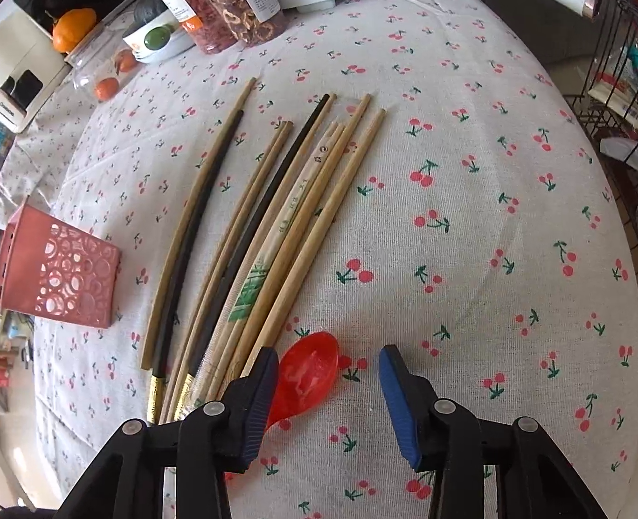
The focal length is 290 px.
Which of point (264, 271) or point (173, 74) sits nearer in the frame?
point (264, 271)

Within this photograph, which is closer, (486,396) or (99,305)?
(486,396)

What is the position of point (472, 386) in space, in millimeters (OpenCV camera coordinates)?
(66, 54, 103)

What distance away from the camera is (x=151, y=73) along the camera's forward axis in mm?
289

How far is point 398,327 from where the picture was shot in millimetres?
122

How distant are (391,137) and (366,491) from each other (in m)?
0.187

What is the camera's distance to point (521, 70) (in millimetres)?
141

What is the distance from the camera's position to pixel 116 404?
0.512 feet

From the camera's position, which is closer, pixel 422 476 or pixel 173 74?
pixel 422 476

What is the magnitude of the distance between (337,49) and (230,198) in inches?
6.05

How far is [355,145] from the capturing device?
0.158 meters

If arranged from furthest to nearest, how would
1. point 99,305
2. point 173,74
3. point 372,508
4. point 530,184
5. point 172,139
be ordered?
point 173,74
point 172,139
point 99,305
point 530,184
point 372,508

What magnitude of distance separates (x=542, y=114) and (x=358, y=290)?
0.550 ft

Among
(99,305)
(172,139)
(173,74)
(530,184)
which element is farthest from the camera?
(173,74)

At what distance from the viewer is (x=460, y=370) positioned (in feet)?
0.352

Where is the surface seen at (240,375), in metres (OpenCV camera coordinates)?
(-0.040, 0.058, 0.134)

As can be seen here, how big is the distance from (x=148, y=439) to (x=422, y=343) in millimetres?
113

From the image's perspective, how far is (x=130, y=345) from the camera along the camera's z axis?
165 mm

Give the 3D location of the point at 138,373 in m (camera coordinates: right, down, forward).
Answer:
(-0.124, 0.074, 0.156)

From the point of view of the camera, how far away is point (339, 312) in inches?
5.20

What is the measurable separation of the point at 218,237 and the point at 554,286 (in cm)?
18.5

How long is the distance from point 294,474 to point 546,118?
255 millimetres

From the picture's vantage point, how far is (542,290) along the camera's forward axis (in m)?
0.104
